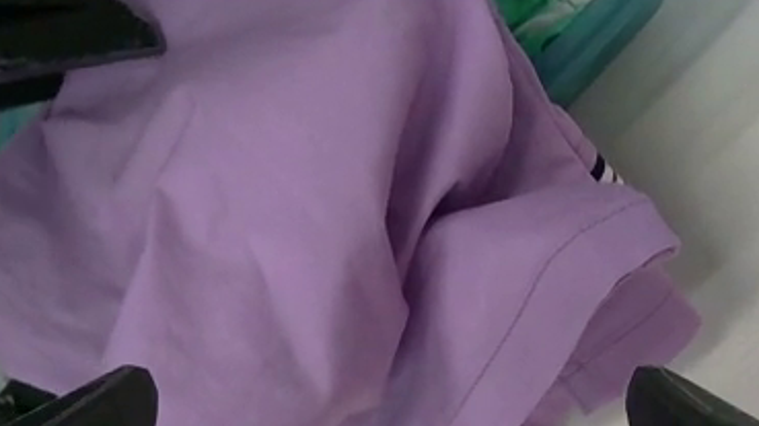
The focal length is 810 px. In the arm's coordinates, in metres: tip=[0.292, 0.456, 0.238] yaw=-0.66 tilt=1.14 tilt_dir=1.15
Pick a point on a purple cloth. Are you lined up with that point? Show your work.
Purple cloth: pixel (330, 215)
Spot straight below the gripper: (599, 415)
Error right in the image ≈ -0.052 m
Error up in the image ≈ 0.055 m
Image right, in the arm's axes = (cos(yaw), sin(yaw)) = (cos(-0.66), sin(-0.66)) = (0.790, -0.613)
Image up, in the arm's axes = (-sin(yaw), cos(yaw)) = (0.613, 0.790)
Move = error right × image right + error up × image up = -0.052 × (0.790, -0.613) + 0.055 × (0.613, 0.790) = (-0.007, 0.075) m
New position = tip + move = (0.292, 0.456) + (-0.007, 0.075) = (0.285, 0.531) m
Distance to move = √((-0.007)² + 0.075²) = 0.075 m
Lined up (within 0.02 m)? 0.075 ≥ 0.02, so no
